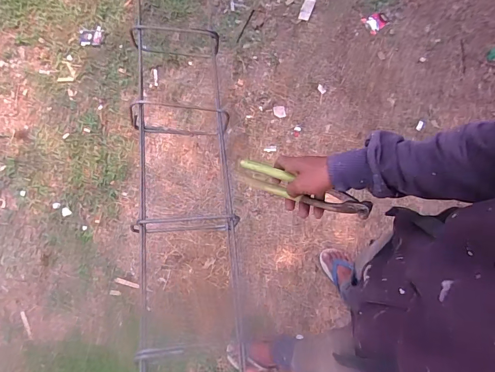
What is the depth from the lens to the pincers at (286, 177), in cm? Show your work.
Edges: (240, 166), (370, 212)
Actual size across the view: about 22.0 cm
Size in the image = sqrt((370 - 240)^2 + (212 - 166)^2) = 138 px
Focal length: about 360 px
Distance from the camera = focal length * actual size / size in the image = 360 * 22.0 / 138 = 57.4 cm
